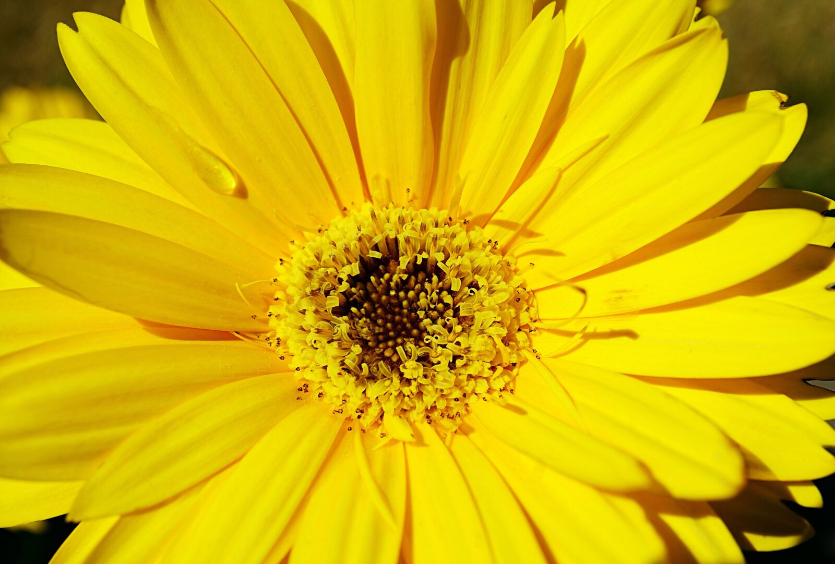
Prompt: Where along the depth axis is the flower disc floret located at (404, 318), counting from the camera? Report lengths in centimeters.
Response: Maybe 10.0cm.

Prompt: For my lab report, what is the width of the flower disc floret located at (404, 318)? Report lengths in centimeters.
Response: Just about 2.5cm.

